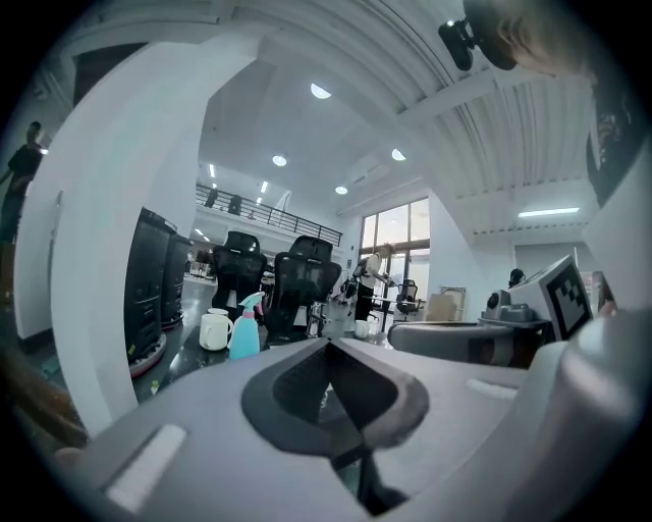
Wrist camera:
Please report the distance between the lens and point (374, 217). about 6.82m
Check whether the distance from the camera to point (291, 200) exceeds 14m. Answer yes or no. no
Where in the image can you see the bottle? (243, 335)
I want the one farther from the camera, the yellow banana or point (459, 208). I can't answer that: there isn't a yellow banana in the photo.
